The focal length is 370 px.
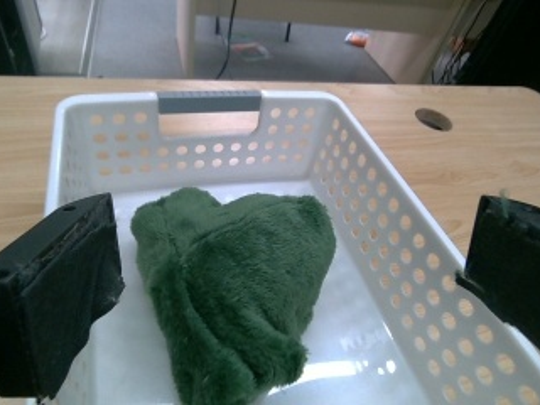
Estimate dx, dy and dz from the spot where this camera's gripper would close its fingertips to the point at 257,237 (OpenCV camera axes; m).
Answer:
(-0.012, 0.012, 0.080)

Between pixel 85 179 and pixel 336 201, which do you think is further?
pixel 336 201

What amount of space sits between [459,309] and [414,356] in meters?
0.053

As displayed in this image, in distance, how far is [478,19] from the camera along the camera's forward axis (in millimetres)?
1645

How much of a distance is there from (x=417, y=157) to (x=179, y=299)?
328 mm

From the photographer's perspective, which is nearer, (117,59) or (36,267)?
(36,267)

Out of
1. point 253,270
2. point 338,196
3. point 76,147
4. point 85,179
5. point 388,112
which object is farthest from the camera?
point 388,112

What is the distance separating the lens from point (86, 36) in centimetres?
176.4

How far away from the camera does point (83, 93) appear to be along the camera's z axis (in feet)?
1.239

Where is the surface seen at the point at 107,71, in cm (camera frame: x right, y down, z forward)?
(-72.3, -58.0, 157.8)

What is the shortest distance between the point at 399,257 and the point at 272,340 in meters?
0.120

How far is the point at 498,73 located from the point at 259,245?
1.552 m

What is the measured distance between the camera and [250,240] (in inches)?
7.50

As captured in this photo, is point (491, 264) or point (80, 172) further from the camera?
point (80, 172)

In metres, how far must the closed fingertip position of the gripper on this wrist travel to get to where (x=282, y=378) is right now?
0.084

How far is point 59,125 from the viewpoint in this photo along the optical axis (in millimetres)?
215

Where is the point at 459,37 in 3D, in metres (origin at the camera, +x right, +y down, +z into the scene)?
(0.875, -0.761, 1.716)

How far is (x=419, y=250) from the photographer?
0.227 meters

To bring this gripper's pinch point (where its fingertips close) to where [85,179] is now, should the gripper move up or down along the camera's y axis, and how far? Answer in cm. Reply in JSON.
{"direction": "up", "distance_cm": 2.3}

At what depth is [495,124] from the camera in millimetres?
504

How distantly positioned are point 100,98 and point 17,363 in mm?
220

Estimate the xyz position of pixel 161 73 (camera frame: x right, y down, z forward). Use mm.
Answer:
(-500, -592, 1648)

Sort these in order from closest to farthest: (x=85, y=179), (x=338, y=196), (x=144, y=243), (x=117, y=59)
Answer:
(x=144, y=243)
(x=85, y=179)
(x=338, y=196)
(x=117, y=59)

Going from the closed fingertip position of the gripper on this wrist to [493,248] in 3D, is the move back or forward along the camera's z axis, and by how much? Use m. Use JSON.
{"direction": "back", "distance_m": 0.028}

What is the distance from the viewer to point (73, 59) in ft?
5.201

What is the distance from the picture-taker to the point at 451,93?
1.789ft

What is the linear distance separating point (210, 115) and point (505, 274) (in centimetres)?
34.5
